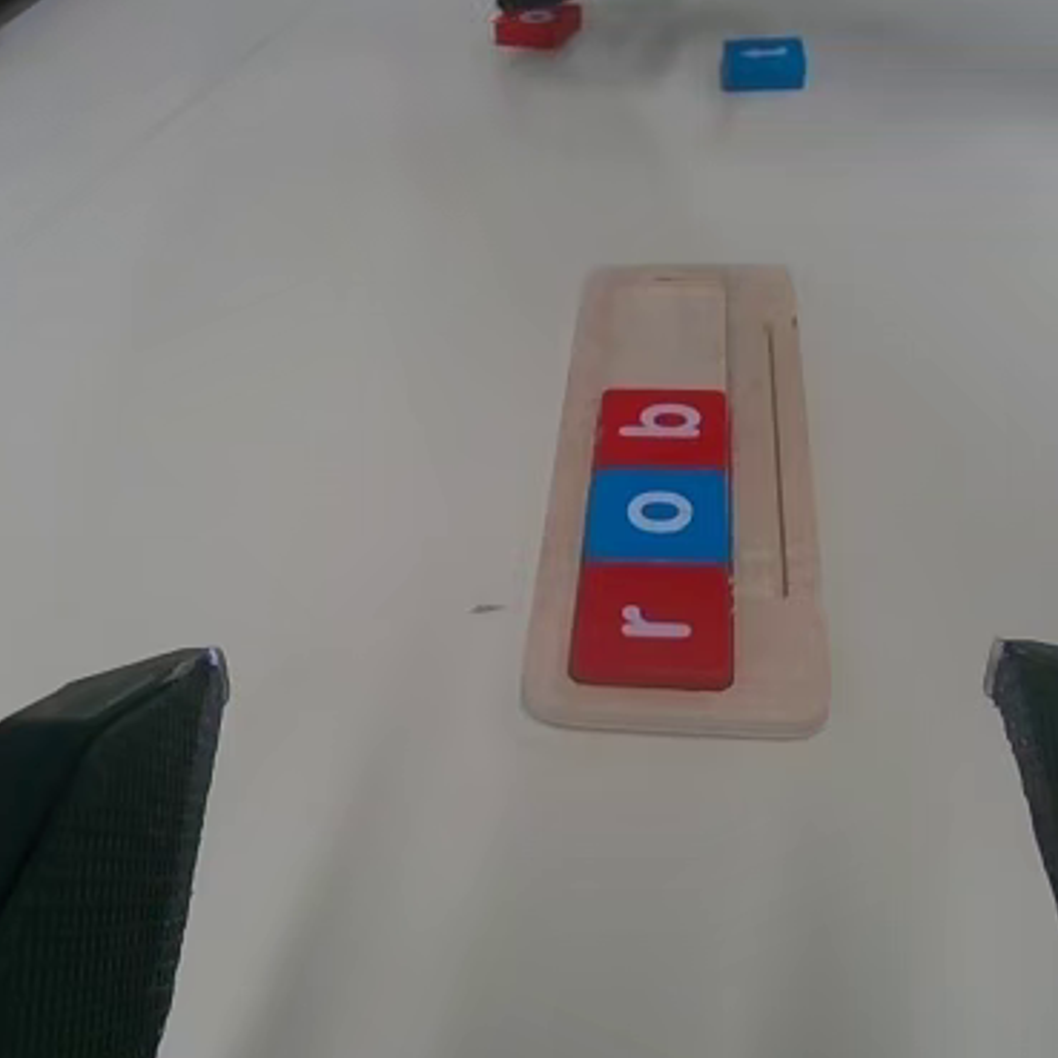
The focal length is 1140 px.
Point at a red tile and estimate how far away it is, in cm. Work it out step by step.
Location: (540, 21)
Opposite edges: (494, 27), (580, 27)
Size in pixels = 580 − 494 = 86 px
Physical size ≈ 3.7 cm
Distance from the camera = focal length × physical size ÷ size in pixels = 1140 × 3.7 ÷ 86 = 49.0 cm
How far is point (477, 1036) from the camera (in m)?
0.183
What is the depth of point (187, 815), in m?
0.093
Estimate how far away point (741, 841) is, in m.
0.205
